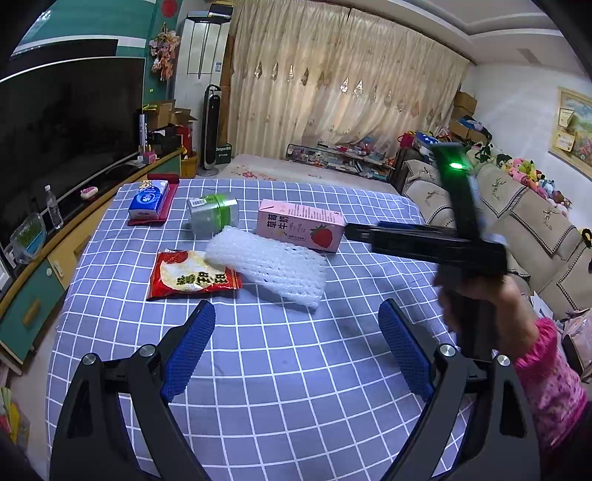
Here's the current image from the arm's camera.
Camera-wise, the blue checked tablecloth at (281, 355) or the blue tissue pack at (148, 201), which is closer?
the blue checked tablecloth
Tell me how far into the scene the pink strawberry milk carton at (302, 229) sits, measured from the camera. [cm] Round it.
about 31 cm
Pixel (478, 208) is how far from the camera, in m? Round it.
about 0.13 m
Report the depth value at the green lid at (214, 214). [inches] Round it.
about 12 in
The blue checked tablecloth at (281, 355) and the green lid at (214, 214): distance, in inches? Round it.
about 8 in
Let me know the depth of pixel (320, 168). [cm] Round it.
about 231 cm
